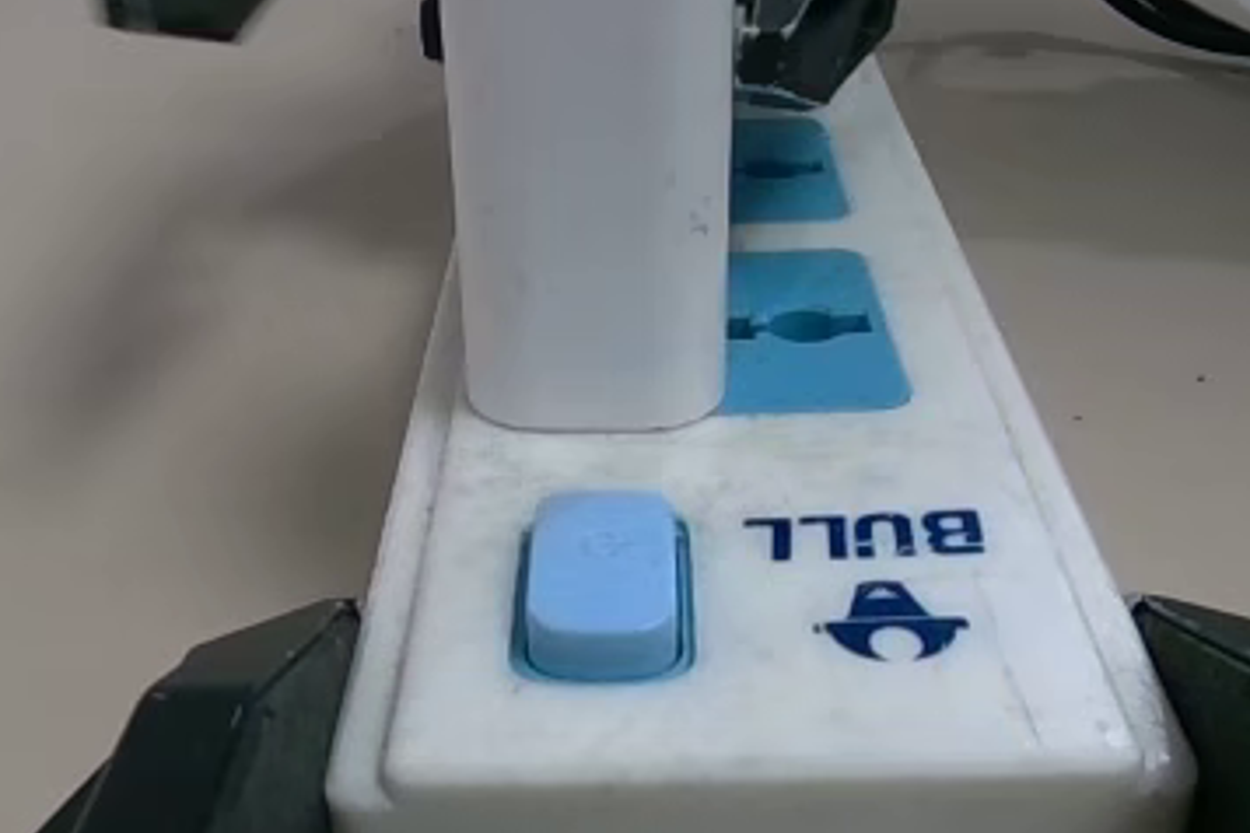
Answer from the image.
Width-wise, the blue switch comes in at 1.2 centimetres.
